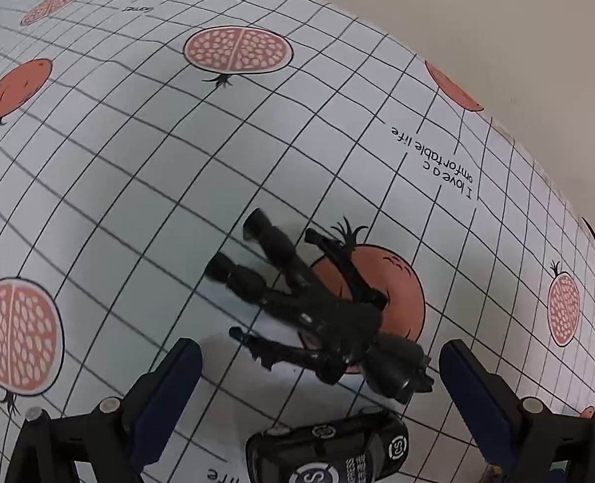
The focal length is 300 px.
(1) What's the camera depth reading for pixel x=502, y=347 (millimetres)?
Solution: 153 millimeters.
(2) Depth of the black toy car near x=327, y=459 from the viewer (millimetres)?
Solution: 91 millimeters.
(3) How far back from the lens is pixel x=448, y=322 (millimetres)?
Solution: 150 millimeters.
(4) Is pixel x=197, y=118 nearer to the camera than pixel x=399, y=152, or the other way round?
Solution: Pixel x=197, y=118.
